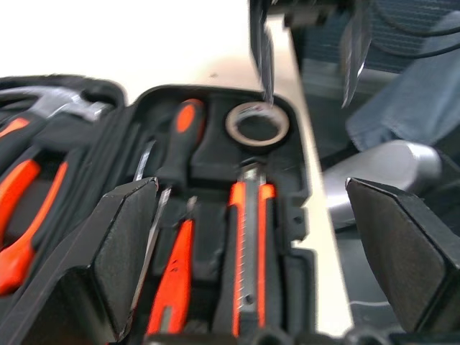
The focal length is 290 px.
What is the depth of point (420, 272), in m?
0.07
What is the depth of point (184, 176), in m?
0.20
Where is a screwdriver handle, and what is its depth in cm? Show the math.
Position in the image: (187, 126)
Endpoints: (169, 138), (196, 147)
Size in the image = sqrt((196 - 169)**2 + (147 - 138)**2) = 28 px
Actual size ~ 2.2 cm
Depth = focal length * actual size / size in the image = 290 * 2.2 / 28 = 22.8 cm
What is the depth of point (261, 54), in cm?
20.6
